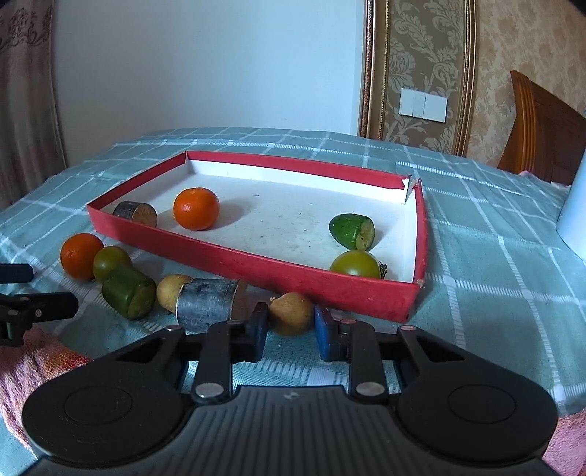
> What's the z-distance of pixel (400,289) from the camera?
Around 15.0cm.
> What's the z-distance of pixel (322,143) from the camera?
Around 53.7cm.
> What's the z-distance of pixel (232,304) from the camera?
Around 12.8cm.
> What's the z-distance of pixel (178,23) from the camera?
Around 66.3cm.
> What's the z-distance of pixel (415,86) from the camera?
Around 70.4cm.
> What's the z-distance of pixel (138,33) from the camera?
Around 66.2cm.
